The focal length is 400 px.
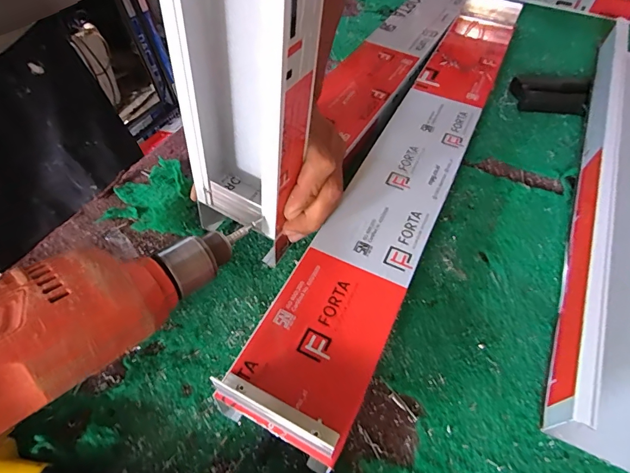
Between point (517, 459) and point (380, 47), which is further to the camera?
point (380, 47)

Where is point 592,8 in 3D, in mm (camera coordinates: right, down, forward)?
(437, -359, 653)

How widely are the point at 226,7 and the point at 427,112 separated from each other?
252mm

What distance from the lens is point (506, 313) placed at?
0.320m

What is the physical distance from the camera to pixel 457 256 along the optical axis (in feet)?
1.151

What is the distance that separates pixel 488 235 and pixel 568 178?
0.405 feet

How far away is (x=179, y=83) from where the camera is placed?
237mm

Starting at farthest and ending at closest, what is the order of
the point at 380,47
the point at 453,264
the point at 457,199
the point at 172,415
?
1. the point at 380,47
2. the point at 457,199
3. the point at 453,264
4. the point at 172,415

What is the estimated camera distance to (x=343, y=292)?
277mm

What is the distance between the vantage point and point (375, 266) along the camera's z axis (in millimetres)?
293

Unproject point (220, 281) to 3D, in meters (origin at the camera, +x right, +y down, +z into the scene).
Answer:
(-0.077, 0.037, 0.318)

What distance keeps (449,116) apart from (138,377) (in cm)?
36.8

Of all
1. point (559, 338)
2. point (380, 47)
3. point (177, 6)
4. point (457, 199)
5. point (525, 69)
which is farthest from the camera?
point (525, 69)

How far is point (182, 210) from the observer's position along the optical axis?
1.156ft

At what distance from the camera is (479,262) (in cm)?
34.8

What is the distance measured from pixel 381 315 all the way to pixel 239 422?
11.5 cm

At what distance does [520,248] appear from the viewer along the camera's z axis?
1.188 ft

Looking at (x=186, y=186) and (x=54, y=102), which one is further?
(x=54, y=102)

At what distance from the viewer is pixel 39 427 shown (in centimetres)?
23.8

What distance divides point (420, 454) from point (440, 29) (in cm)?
50.5

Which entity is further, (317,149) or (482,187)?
(482,187)

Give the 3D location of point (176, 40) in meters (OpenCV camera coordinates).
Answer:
(-0.077, -0.108, 0.216)

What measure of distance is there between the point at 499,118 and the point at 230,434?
444 millimetres
